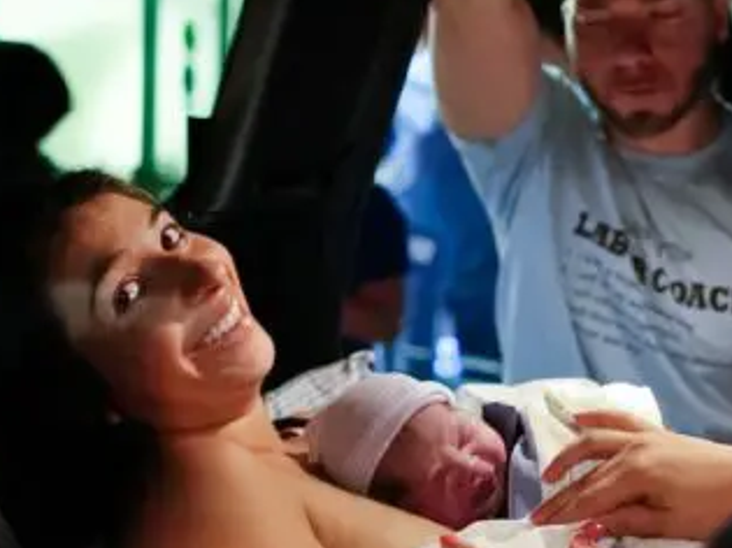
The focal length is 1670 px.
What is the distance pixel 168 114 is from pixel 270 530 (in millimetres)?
411

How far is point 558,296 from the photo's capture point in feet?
4.79

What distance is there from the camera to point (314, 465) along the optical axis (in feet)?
3.88

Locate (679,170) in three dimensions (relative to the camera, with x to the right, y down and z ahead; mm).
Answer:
(276, -91, 1466)

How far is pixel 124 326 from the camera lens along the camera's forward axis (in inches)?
44.0

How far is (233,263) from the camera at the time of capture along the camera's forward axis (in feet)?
4.06

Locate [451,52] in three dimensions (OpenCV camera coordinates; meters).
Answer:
(0.08, -0.20, 1.49)

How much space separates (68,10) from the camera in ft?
4.07

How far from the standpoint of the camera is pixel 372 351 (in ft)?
4.59

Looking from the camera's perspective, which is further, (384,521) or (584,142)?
(584,142)

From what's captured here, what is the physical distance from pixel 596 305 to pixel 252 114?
344 mm

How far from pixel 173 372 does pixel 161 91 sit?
0.31m

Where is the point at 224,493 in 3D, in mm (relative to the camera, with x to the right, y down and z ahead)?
(-92, 142, 1086)

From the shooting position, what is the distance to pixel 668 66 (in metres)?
1.45

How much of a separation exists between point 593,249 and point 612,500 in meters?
0.38

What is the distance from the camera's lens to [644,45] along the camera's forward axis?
1.44 m

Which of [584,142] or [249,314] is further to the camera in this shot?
[584,142]

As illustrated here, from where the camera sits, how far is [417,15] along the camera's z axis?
136 cm

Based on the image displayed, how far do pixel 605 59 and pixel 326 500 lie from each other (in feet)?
1.74

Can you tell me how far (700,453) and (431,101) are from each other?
1.72ft

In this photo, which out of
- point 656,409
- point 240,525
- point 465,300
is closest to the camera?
point 240,525

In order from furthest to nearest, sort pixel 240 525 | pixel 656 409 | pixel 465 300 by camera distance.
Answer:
pixel 465 300 → pixel 656 409 → pixel 240 525
